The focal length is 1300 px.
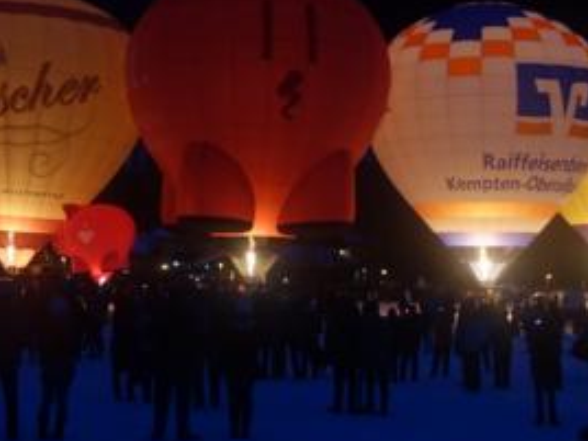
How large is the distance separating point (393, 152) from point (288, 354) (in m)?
7.05

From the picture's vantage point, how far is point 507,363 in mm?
18741

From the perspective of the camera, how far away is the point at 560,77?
27219 millimetres

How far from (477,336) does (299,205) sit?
20.4ft

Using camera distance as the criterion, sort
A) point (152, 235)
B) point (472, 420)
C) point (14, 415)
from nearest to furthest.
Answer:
1. point (14, 415)
2. point (472, 420)
3. point (152, 235)

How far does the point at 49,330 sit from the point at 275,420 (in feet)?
10.8

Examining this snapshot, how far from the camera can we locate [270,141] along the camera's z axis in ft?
74.6

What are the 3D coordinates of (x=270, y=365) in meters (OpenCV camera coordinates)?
(-0.38, 2.35, 21.18)

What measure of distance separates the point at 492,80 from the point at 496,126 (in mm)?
964

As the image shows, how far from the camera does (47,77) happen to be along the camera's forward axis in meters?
25.6

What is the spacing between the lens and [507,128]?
27.0m

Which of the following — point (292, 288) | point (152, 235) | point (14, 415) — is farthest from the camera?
point (152, 235)

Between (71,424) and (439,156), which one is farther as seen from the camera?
(439,156)

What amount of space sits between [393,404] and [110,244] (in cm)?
1399

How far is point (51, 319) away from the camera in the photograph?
37.5ft

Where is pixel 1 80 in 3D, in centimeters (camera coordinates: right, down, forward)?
(-573, -275, 2527)

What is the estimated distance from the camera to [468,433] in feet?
42.3

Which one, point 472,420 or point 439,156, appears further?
point 439,156

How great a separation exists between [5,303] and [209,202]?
12.0 meters

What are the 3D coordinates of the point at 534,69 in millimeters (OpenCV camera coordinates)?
(5019, -3165, 27009)

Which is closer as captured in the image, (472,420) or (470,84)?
(472,420)

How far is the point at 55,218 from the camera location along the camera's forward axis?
88.9 ft

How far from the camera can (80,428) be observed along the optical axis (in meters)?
12.7
